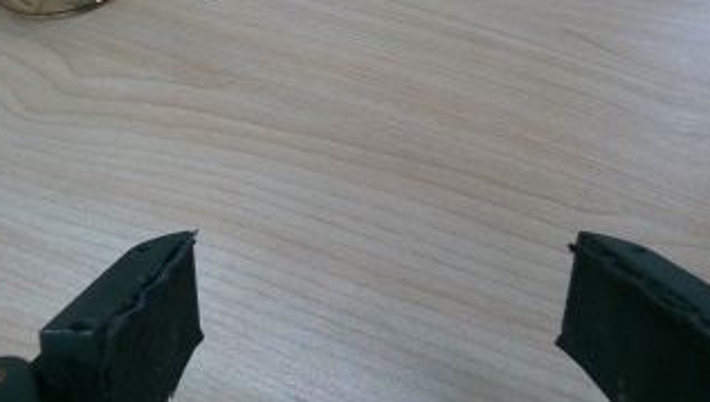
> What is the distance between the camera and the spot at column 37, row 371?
~6.2 centimeters
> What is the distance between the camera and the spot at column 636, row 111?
~19.5 centimeters
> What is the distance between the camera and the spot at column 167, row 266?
~8.1 centimeters
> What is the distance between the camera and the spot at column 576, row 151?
~18.2 centimeters
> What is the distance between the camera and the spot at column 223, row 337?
~14.0 centimeters
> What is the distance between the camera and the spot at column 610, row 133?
~18.8 centimeters
